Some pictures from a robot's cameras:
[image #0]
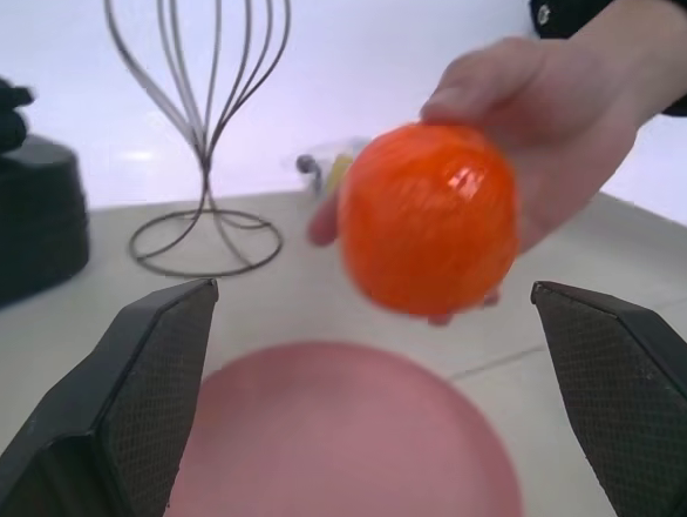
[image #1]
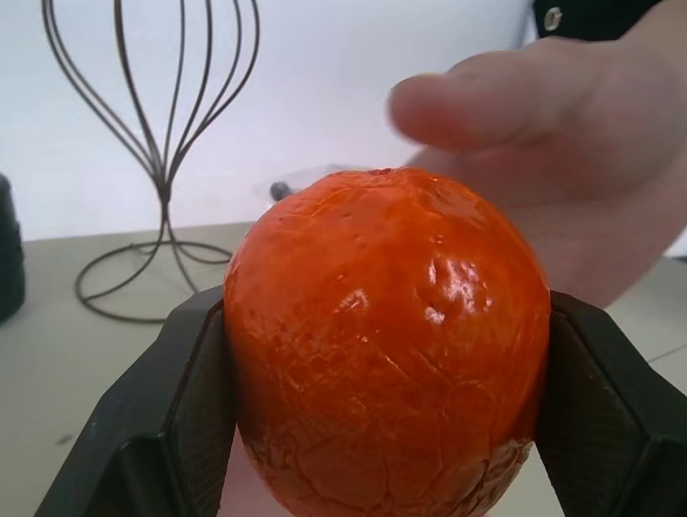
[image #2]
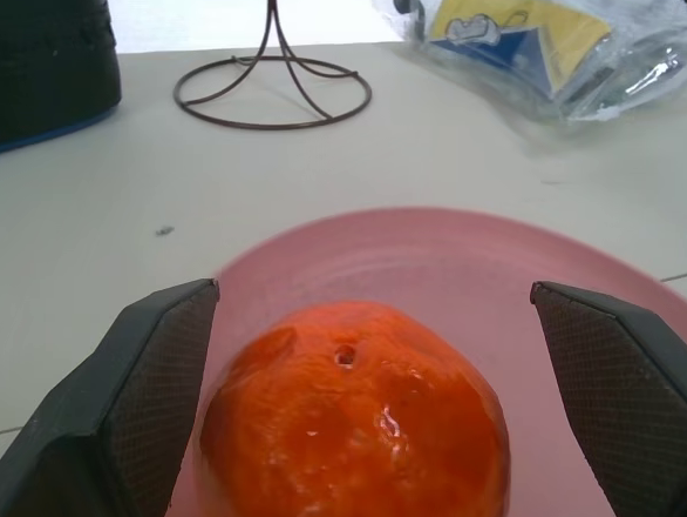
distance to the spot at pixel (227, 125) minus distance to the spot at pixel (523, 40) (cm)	-5.1
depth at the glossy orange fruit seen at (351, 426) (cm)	7.3
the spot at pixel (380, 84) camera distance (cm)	40.4
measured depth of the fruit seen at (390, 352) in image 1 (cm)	6.6
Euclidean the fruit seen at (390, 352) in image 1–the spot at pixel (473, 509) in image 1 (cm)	3.4
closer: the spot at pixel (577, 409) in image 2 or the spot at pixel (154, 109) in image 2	spot at pixel (577, 409) in image 2
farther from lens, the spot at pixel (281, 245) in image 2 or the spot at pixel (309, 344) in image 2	spot at pixel (281, 245) in image 2
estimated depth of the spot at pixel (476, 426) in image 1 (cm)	6.9
